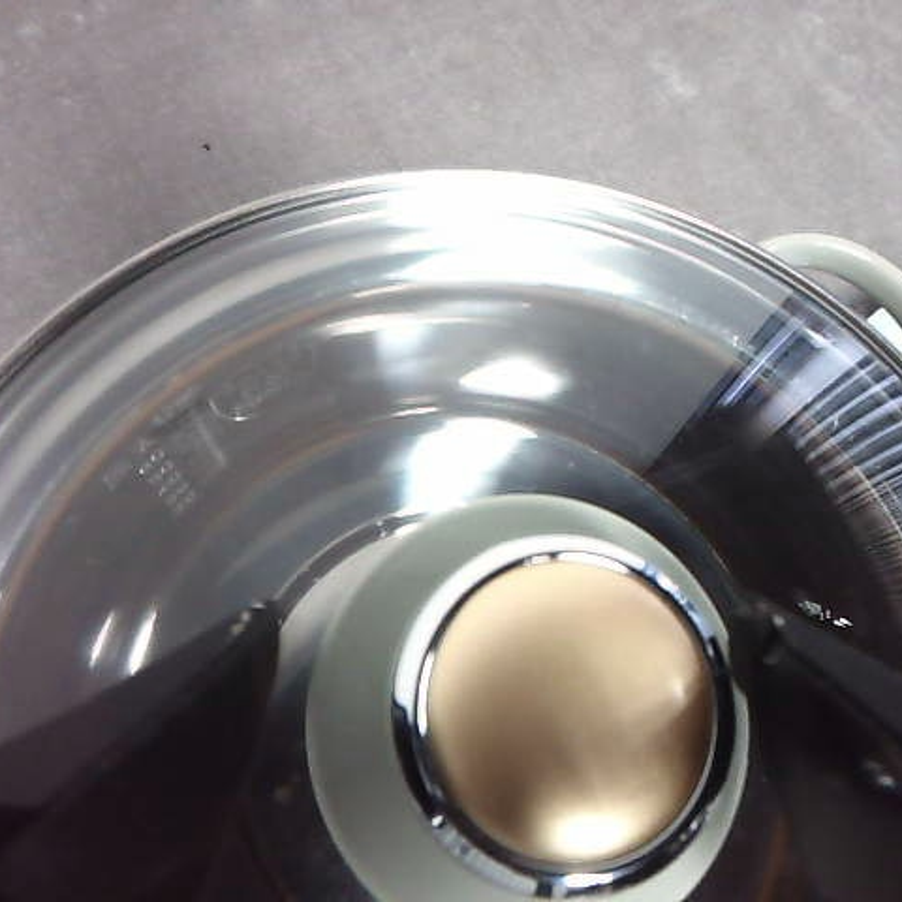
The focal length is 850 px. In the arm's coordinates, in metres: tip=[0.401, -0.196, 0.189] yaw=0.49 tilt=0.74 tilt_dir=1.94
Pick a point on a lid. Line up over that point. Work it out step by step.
Lid: at (339, 365)
Spot straight below the gripper: (505, 624)
Error right in the image ≈ -0.032 m
Error up in the image ≈ 0.065 m
Image right, in the arm's axes = (cos(yaw), sin(yaw)) = (cos(0.49), sin(0.49)) = (0.882, 0.471)
Image up, in the arm's axes = (-sin(yaw), cos(yaw)) = (-0.471, 0.882)
Move = error right × image right + error up × image up = -0.032 × (0.882, 0.471) + 0.065 × (-0.471, 0.882) = (-0.059, 0.042) m
Goal = tip + move = (0.401, -0.196) + (-0.059, 0.042) = (0.342, -0.154) m
Distance to move = √((-0.059)² + 0.042²) = 0.072 m
Lined up before the move (within 0.02 m)? 0.072 ≥ 0.02, so no
